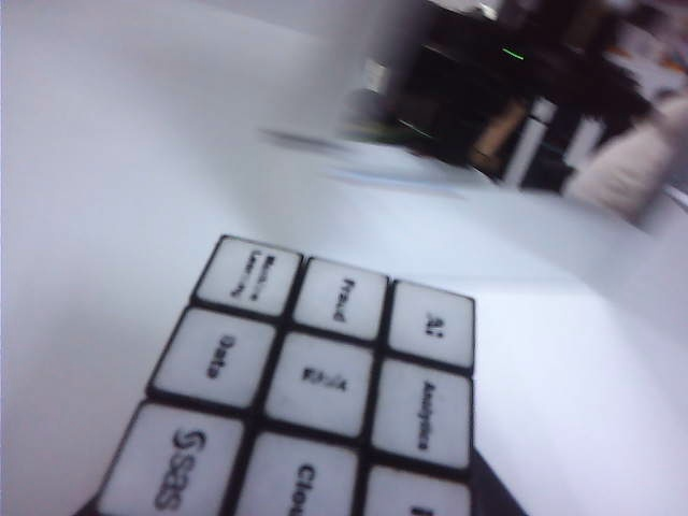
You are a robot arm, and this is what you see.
Which is nearest the camera out of point 149,283 and point 79,345?
Answer:
point 79,345
Looking at this photo, what's the depth of point 634,331? Measure in cm.
Answer:
28.9 centimeters
What's nearer the camera in this picture, point 671,227 or point 506,444?
Answer:
point 506,444
What depth does the camera see point 520,399 at? Measure in cm.
Answer:
21.4 centimeters
Looking at this photo, what's the depth of point 22,159? Measure in cm.
Answer:
20.0 centimeters
